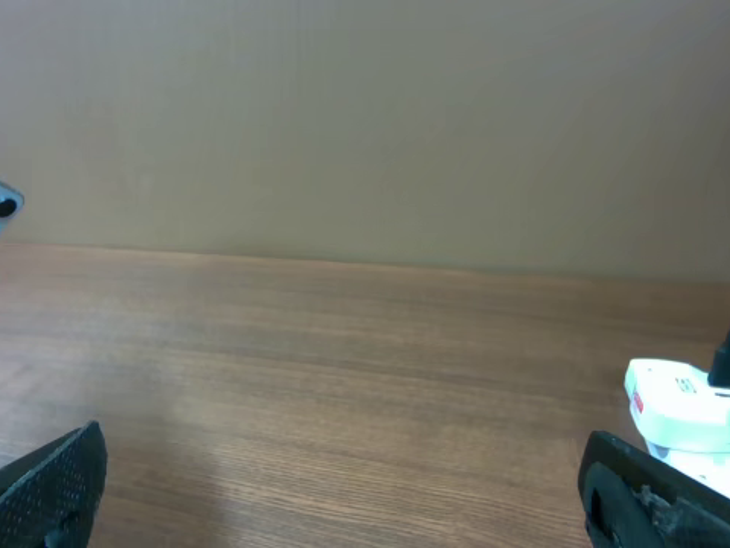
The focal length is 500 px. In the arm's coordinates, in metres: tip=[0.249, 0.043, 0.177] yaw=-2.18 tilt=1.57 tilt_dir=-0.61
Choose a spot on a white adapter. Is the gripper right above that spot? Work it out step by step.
White adapter: pixel (694, 417)
Going straight down, the gripper lands: below the picture
Offset right in the picture: about 0.205 m
Offset up in the picture: about 0.159 m
Picture right, in the arm's axes = (cos(yaw), sin(yaw)) = (cos(-2.18), sin(-2.18)) = (-0.572, -0.820)
Picture up, in the arm's axes = (-sin(yaw), cos(yaw)) = (0.820, -0.572)
Move = offset right * picture right + offset up * picture up = 0.205 * (-0.572, -0.820) + 0.159 * (0.820, -0.572) = (0.013, -0.259) m
Target = tip + move = (0.249, 0.043) + (0.013, -0.259) = (0.262, -0.216) m
Length of the move = sqrt(0.013^2 + (-0.259)^2) = 0.259 m
Lined up (within 0.02 m)? 0.259 >= 0.02, so no
